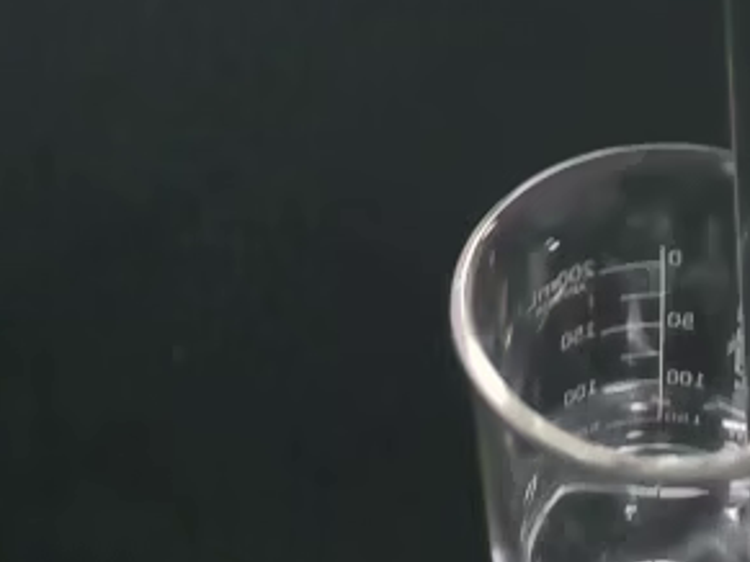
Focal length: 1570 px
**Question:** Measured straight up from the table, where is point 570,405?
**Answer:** Its height is 37 millimeters.

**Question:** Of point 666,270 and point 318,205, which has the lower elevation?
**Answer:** Point 318,205 is lower.

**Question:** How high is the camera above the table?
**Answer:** The camera is at 281 millimeters.

